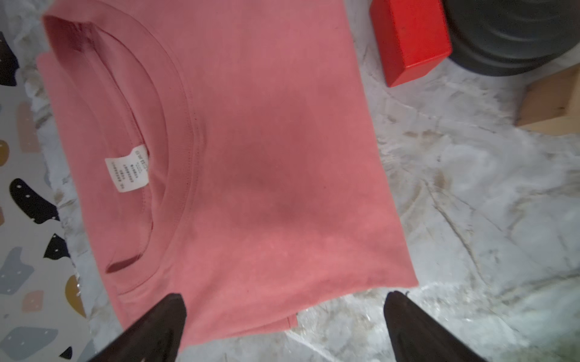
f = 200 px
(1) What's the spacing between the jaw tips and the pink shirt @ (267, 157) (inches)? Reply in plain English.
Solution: The straight-line distance between the gripper tips and the pink shirt @ (267, 157) is 3.5 in.
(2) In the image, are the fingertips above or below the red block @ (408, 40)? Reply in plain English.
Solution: The fingertips appear below the red block @ (408, 40) in the image.
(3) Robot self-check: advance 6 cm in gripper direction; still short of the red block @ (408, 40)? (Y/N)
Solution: Y
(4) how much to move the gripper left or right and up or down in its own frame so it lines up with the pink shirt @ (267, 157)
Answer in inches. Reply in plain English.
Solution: To line the gripper up with the pink shirt @ (267, 157) in its own frame, it should move 0.6 in left and 1.6 in up.
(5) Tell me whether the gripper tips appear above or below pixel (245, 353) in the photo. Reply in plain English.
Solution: The gripper tips appear above pixel (245, 353) in the photo.
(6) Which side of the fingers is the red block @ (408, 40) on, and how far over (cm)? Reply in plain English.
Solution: The sideways correction needed to align the end effector with the red block @ (408, 40) is 7.6 cm right.
